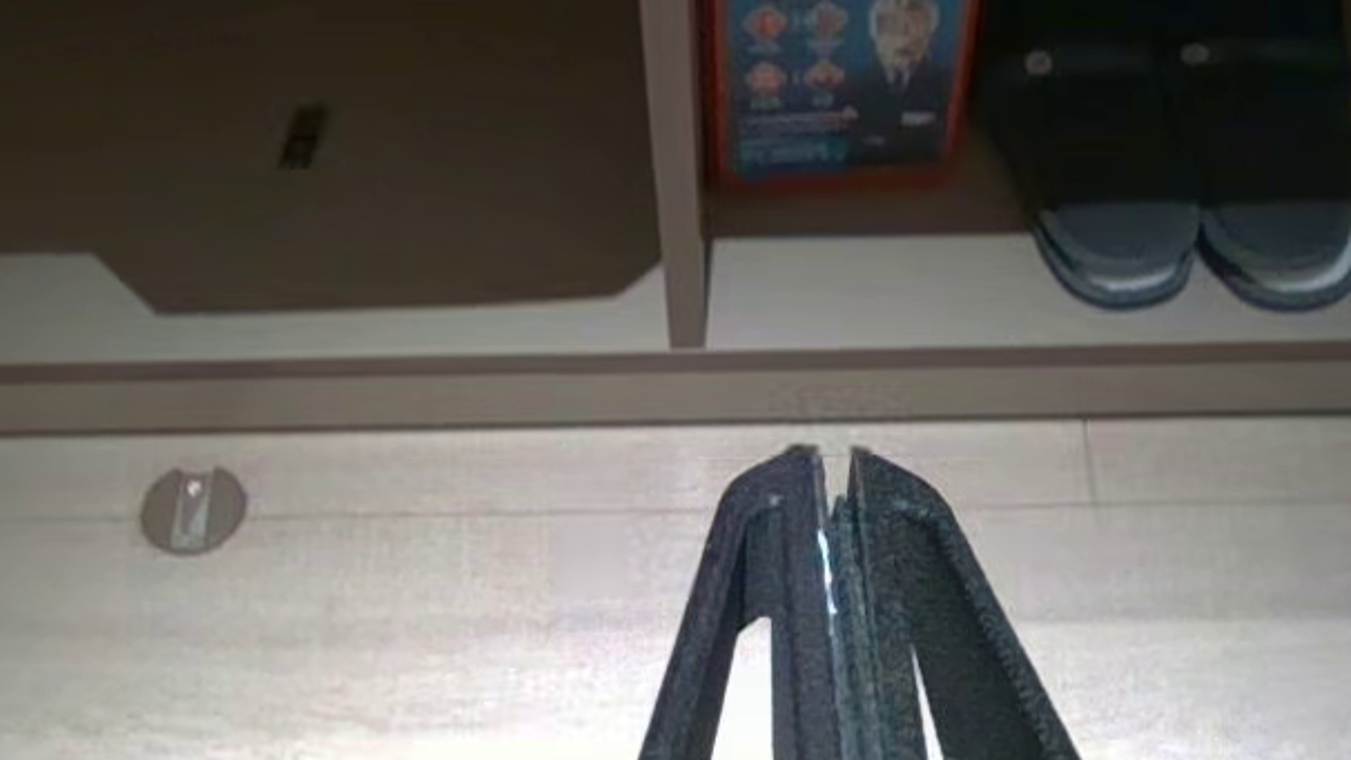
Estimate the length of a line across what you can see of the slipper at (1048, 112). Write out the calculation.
Real span ≈ 9.4 cm
Edges: (987, 129), (1157, 82)
Span in pixels = √((1157 − 987)² + (129 − 82)²) = 176 px
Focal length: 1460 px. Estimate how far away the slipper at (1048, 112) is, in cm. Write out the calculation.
Depth = focal length × real span ÷ span in pixels = 1460 × 9.4 ÷ 176 = 78.0 cm
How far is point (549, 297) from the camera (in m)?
0.78
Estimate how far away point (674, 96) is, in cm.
60.2
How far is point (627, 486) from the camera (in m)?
0.81
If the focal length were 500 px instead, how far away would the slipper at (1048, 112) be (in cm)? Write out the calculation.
Depth = focal length × real span ÷ span in pixels = 500 × 9.4 ÷ 176 = 26.7 cm
